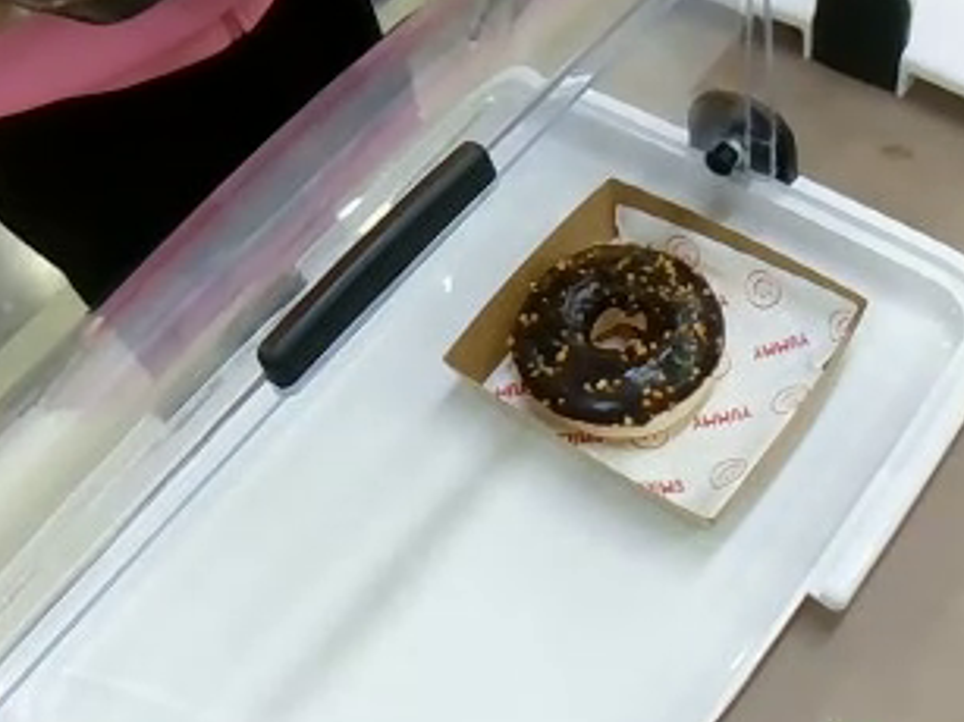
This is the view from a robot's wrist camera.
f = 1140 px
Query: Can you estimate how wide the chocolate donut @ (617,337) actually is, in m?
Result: About 0.089 m
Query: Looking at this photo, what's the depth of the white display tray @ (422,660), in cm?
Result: About 46.0 cm
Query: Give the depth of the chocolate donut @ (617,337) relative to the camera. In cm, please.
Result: About 49.3 cm
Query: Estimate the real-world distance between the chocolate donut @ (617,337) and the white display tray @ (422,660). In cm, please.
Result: About 16.2 cm
